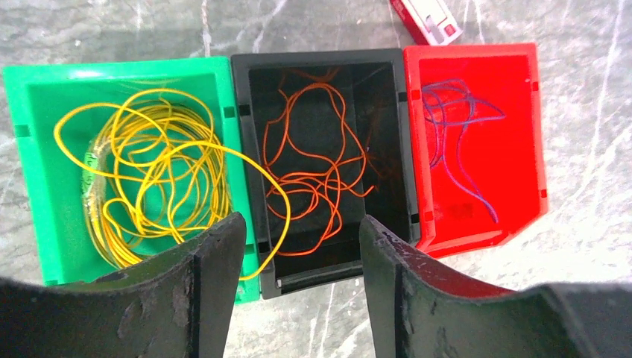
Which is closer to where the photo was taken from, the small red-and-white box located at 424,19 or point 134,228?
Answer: Point 134,228 is in front.
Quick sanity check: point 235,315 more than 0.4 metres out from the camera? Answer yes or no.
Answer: no
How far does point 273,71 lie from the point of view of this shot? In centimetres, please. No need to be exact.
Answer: I'd say 21 centimetres.
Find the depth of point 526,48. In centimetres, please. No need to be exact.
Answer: Somewhere near 25 centimetres.
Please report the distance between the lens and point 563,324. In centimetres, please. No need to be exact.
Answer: 3 centimetres from the camera.
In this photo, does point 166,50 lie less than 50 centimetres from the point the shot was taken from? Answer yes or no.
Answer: yes
